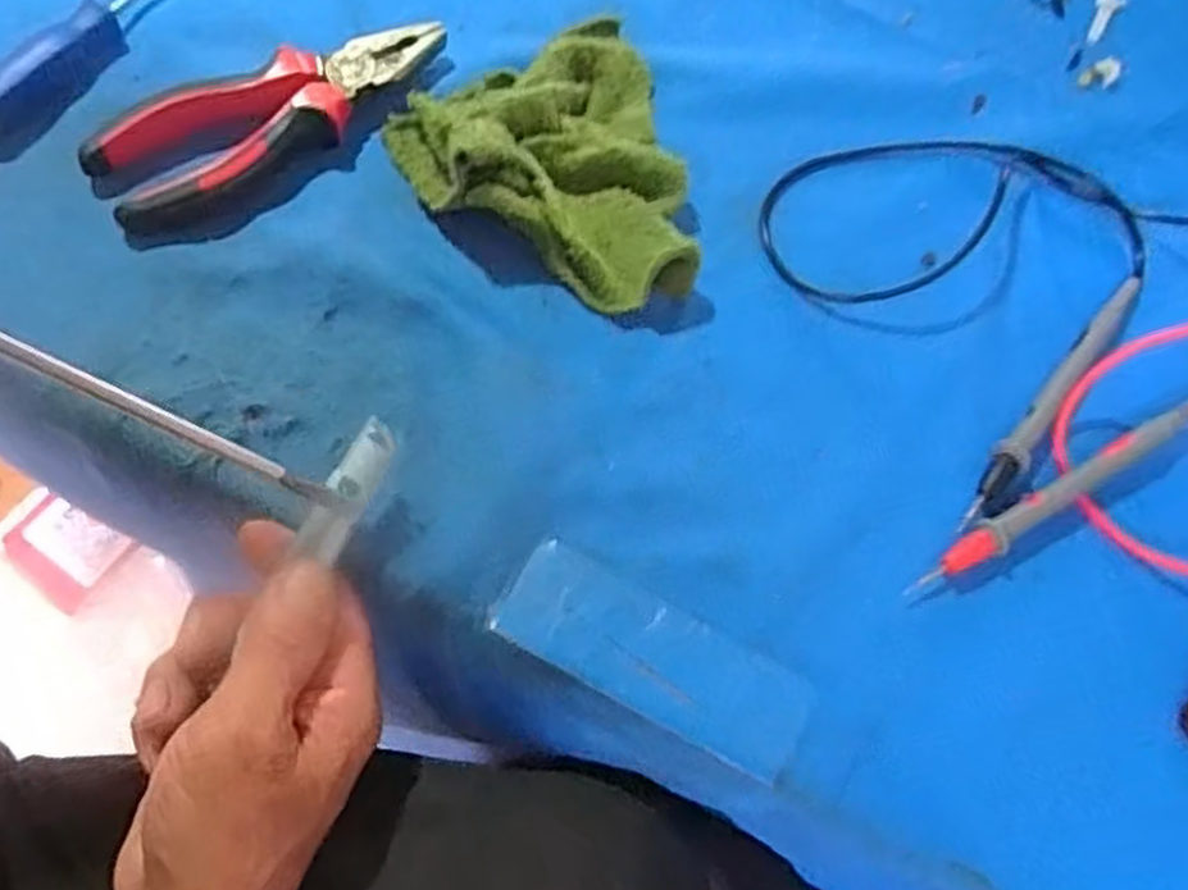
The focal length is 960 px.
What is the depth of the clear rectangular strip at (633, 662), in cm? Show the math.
Opposite edges: (514, 580), (799, 743)
True size across the line of sight: about 11.7 cm
Size in pixels = sqrt((799 - 514)^2 + (743 - 580)^2) = 328 px
Depth = focal length * true size / size in pixels = 960 * 11.7 / 328 = 34.2 cm
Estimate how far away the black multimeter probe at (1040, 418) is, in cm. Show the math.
Opposite edges: (1129, 277), (974, 525)
True size across the line of sight: about 11.7 cm
Size in pixels = sqrt((1129 - 974)^2 + (525 - 277)^2) = 292 px
Depth = focal length * true size / size in pixels = 960 * 11.7 / 292 = 38.5 cm
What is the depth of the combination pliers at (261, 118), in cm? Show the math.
Opposite edges: (105, 200), (442, 24)
True size across the line of sight: about 16.1 cm
Size in pixels = sqrt((442 - 105)^2 + (200 - 24)^2) = 380 px
Depth = focal length * true size / size in pixels = 960 * 16.1 / 380 = 40.7 cm
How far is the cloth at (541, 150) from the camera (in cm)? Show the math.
Opposite edges: (567, 28), (683, 297)
True size across the line of sight: about 12.1 cm
Size in pixels = sqrt((683 - 567)^2 + (297 - 28)^2) = 293 px
Depth = focal length * true size / size in pixels = 960 * 12.1 / 293 = 39.6 cm
